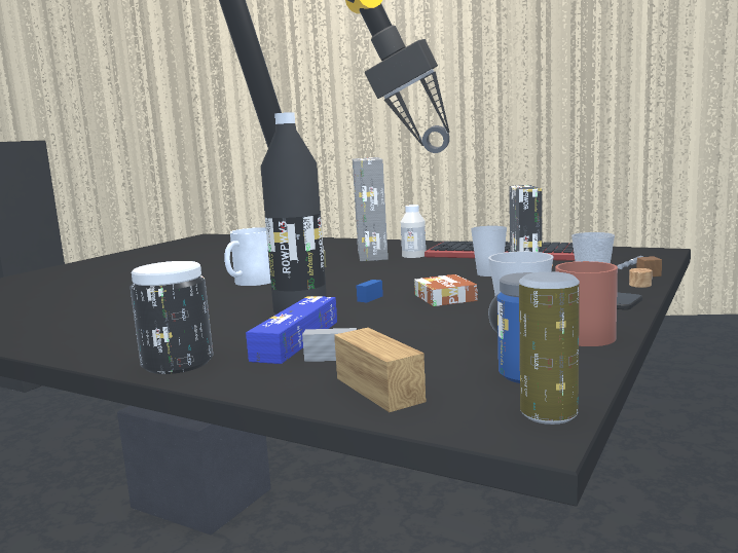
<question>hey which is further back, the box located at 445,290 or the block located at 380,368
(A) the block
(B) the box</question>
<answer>B</answer>
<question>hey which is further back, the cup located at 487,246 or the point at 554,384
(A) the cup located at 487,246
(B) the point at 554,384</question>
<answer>A</answer>
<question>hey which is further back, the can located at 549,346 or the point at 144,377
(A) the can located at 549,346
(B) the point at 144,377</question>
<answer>B</answer>
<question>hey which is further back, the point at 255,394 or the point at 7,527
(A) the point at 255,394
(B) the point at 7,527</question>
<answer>B</answer>
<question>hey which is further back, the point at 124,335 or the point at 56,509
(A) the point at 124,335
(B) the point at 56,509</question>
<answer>B</answer>
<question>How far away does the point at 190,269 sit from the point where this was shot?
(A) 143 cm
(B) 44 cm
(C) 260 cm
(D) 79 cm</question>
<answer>D</answer>
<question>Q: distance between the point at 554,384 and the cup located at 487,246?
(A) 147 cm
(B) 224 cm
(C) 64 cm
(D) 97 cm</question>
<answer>C</answer>
